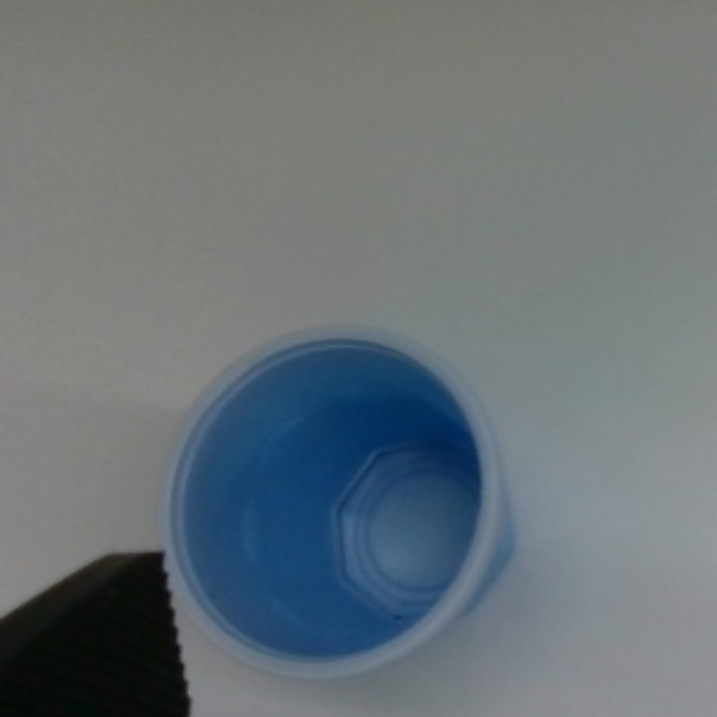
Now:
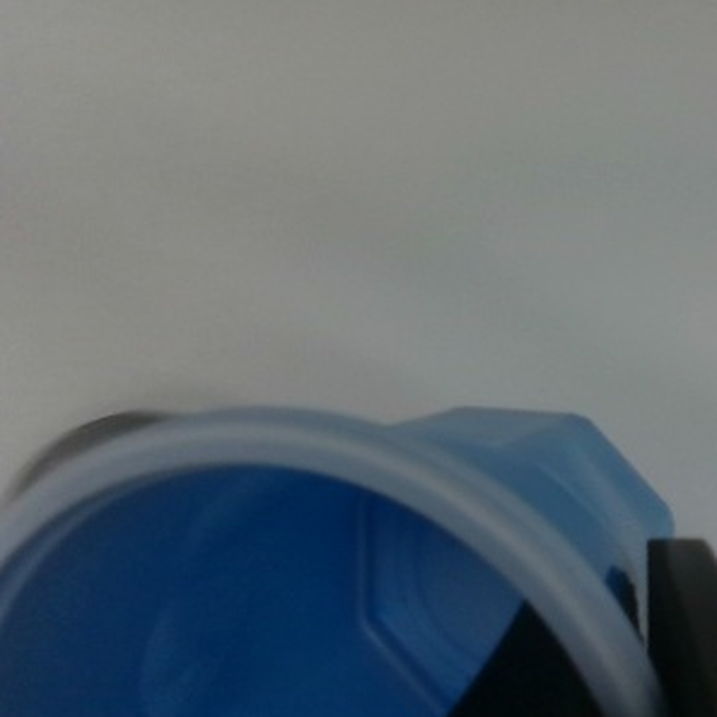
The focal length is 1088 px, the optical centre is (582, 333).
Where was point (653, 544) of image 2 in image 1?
on the gripper
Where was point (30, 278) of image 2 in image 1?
out of view
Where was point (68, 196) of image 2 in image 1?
out of view
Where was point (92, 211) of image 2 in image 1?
out of view
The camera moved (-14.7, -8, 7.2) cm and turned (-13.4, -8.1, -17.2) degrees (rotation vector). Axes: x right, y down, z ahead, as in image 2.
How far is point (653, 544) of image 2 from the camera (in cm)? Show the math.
In image 1: it moves with the camera, so can't triangulate
Depth ~ 11.5 cm
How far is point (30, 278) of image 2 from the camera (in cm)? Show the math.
In image 1: out of view, so can't triangulate
Depth ~ 30.3 cm
